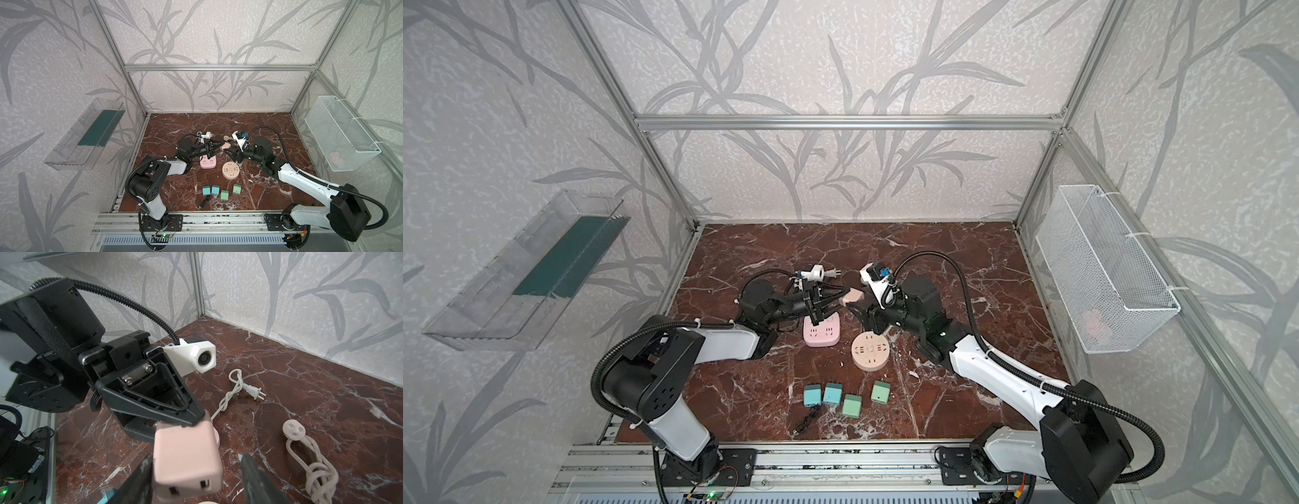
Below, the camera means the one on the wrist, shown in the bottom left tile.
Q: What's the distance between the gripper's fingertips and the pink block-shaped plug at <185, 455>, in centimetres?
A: 1.4
